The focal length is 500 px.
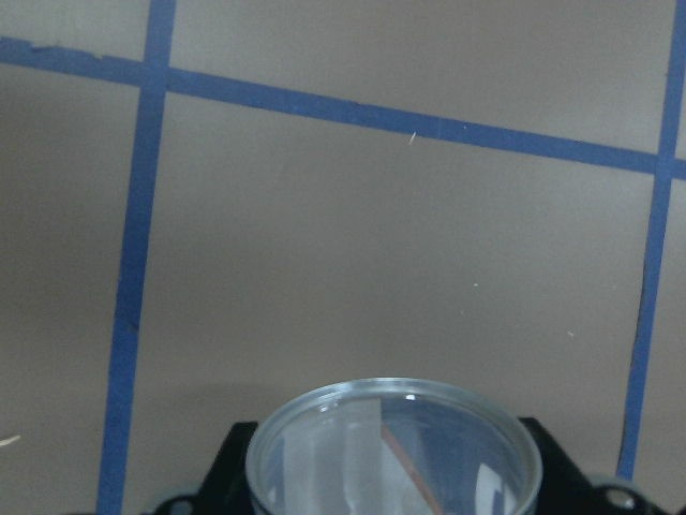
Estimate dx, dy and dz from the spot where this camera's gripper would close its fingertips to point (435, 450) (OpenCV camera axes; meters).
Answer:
(0.019, 0.008, 0.011)

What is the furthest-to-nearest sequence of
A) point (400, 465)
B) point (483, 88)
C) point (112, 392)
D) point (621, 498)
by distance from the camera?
point (483, 88) → point (112, 392) → point (400, 465) → point (621, 498)

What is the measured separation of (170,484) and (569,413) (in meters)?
0.184

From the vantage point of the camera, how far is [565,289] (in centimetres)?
23.5

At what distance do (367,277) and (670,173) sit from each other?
16.0 cm

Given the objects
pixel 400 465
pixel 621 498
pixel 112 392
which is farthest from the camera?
pixel 112 392

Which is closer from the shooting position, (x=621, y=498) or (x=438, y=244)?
(x=621, y=498)

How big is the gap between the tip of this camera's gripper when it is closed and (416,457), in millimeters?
16

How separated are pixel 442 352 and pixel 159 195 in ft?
0.455

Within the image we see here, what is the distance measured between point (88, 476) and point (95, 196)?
11.2cm

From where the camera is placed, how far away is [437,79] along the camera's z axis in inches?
8.63

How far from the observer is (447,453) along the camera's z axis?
0.567ft

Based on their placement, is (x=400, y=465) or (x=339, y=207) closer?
(x=400, y=465)

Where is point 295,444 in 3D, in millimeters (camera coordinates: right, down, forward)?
(-14, 55, 147)

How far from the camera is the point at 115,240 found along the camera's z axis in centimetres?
19.8

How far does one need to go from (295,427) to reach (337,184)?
10.5 cm

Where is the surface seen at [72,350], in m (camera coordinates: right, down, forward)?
(-0.108, 0.036, 0.196)

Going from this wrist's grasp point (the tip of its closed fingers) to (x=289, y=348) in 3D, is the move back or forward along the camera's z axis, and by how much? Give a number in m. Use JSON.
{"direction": "forward", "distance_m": 0.052}

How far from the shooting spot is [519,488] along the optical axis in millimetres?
145

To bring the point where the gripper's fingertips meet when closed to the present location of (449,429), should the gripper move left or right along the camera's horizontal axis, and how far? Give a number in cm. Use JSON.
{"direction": "right", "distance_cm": 2.6}

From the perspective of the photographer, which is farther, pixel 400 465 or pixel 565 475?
pixel 400 465

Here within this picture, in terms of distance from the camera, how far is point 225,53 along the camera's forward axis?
20.2 centimetres

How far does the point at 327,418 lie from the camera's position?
0.156 meters

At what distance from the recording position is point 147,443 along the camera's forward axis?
203 mm

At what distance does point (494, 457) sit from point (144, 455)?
138mm

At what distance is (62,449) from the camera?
7.76 inches

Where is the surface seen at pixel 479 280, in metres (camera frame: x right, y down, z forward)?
(0.062, 0.010, 0.227)
